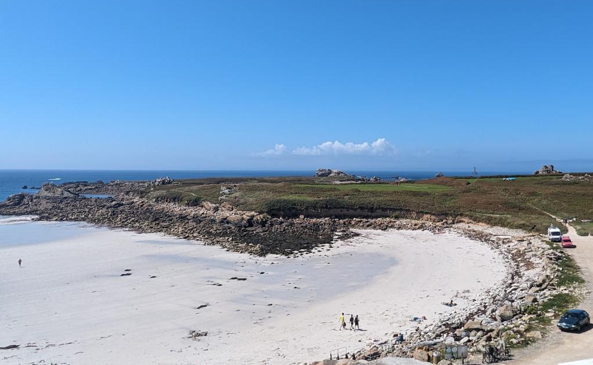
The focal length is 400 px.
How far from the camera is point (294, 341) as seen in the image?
82.4 ft

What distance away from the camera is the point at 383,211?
73681mm

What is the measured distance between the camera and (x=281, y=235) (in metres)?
62.5

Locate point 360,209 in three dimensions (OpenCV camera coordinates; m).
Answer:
(12.13, 5.19, 75.14)

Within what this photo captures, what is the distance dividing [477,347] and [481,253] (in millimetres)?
29180

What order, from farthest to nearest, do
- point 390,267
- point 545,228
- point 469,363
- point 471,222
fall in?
1. point 471,222
2. point 545,228
3. point 390,267
4. point 469,363

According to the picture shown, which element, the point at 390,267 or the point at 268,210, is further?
the point at 268,210

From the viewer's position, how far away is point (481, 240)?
176ft

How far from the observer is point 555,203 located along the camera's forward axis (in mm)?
66478

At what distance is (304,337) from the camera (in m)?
25.7

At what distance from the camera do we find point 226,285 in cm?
3744

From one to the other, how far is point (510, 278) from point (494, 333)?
52.3 feet

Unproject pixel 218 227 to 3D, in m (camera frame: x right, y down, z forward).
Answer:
(-12.70, 7.45, 67.59)

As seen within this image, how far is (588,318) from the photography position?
21304 millimetres

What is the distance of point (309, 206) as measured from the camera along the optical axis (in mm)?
77315

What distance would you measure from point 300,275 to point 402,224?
32.3 m

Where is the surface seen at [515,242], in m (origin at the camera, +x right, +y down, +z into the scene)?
(27.77, 7.63, 49.36)

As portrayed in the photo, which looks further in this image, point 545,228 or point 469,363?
point 545,228

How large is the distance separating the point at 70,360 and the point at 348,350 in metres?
15.9

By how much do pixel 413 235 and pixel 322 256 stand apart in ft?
61.5

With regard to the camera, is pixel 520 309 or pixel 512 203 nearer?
pixel 520 309

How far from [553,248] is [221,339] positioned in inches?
1418

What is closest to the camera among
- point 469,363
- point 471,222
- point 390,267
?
point 469,363
